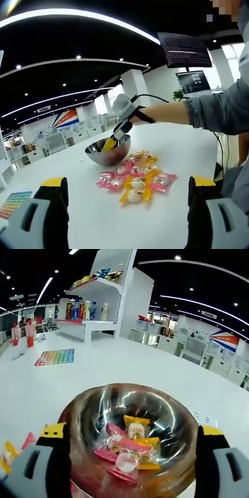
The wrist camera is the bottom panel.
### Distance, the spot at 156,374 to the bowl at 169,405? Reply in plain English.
30.3 centimetres or so.

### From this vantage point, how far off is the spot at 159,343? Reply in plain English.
It's roughly 213.3 centimetres from the lens.

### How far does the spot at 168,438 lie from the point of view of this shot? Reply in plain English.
Somewhere near 13.3 centimetres.

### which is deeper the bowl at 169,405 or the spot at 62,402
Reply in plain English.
The spot at 62,402 is further away.

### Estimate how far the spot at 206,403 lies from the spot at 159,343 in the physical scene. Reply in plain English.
It comes to 201.5 centimetres.

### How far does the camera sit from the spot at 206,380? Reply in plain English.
Looks like 47.3 centimetres.

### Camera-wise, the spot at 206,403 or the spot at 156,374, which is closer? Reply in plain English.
The closer one is the spot at 206,403.

